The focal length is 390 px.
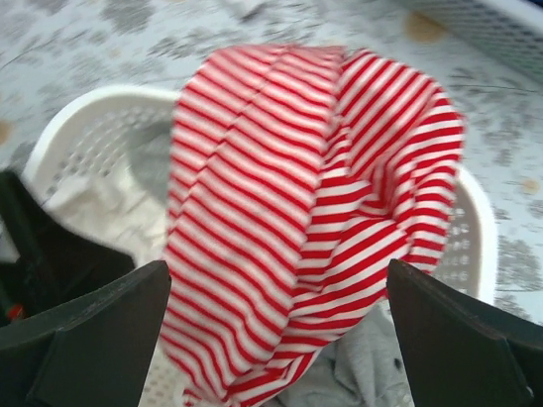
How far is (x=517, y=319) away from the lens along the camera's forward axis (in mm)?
87

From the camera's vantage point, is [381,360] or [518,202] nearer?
[381,360]

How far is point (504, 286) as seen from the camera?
1.093 feet

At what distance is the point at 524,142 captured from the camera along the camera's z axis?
356mm

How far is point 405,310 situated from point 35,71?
0.463 meters

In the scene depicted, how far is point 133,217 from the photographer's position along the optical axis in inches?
14.15

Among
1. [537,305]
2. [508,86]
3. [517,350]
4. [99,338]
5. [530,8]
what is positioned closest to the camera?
[517,350]

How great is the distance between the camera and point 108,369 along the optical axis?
9.7 cm

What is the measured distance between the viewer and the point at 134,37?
1.393 ft

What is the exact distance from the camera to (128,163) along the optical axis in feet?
1.160

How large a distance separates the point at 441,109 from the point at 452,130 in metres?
0.013

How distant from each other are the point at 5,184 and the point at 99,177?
13.5 cm

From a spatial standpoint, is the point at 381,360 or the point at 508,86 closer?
the point at 381,360

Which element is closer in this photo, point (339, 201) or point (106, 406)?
point (106, 406)

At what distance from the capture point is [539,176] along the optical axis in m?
0.348

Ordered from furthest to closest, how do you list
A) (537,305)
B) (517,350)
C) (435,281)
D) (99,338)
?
1. (537,305)
2. (435,281)
3. (99,338)
4. (517,350)

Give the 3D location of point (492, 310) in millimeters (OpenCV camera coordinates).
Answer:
(54, 26, 92)

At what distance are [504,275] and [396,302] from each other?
0.258 m

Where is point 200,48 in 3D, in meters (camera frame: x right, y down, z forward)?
(-0.074, -0.162, 0.413)

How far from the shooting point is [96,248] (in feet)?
0.866

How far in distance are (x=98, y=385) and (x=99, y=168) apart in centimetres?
27.7

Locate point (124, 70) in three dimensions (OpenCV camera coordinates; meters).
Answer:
(-0.155, -0.140, 0.418)

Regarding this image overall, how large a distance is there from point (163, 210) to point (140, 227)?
0.027 metres
